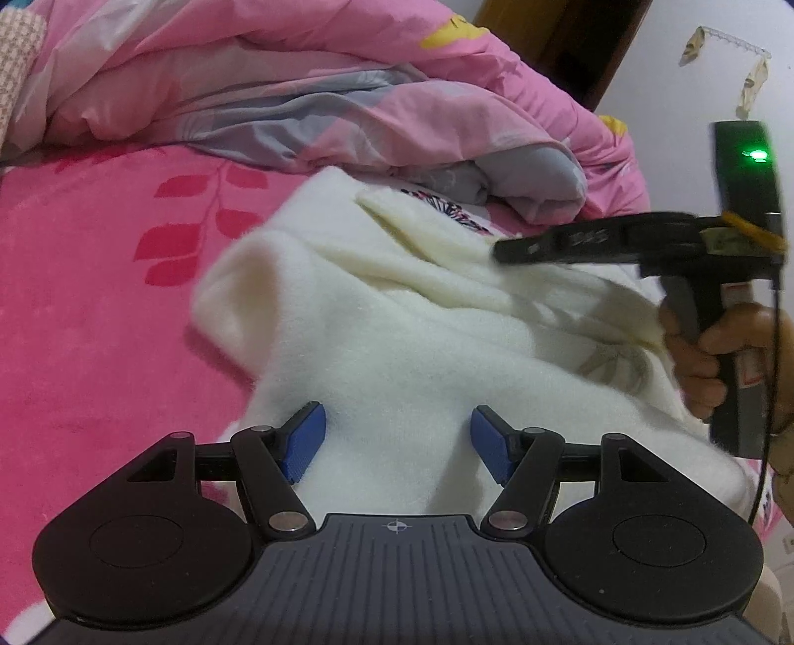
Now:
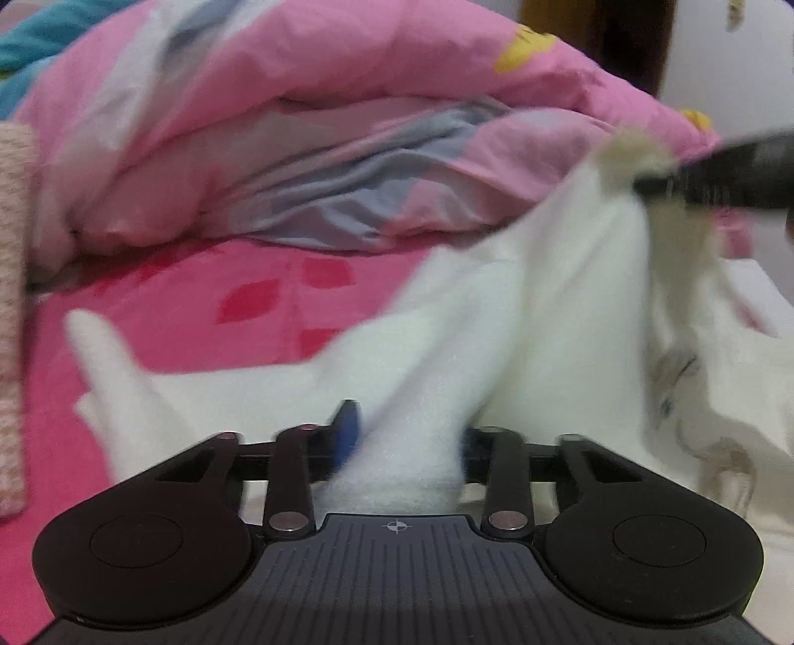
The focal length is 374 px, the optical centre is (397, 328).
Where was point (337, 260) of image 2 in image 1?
[257, 172]
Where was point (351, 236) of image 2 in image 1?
[273, 154]
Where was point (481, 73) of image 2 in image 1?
[408, 45]
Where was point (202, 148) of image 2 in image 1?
[172, 64]
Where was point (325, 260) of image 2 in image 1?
[247, 170]
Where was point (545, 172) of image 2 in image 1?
[446, 131]
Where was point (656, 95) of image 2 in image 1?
[591, 109]
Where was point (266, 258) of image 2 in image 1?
[200, 162]
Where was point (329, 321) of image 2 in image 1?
[242, 208]
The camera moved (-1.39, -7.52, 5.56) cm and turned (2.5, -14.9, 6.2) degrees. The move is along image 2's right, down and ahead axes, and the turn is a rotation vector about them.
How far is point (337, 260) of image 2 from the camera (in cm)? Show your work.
In image 1: (257, 172)
Lens distortion: too large to triangulate
Depth by eye ≈ 32.4 cm
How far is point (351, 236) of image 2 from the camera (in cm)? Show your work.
In image 1: (273, 154)
Lens distortion: too large to triangulate
Depth by eye ≈ 32.4 cm
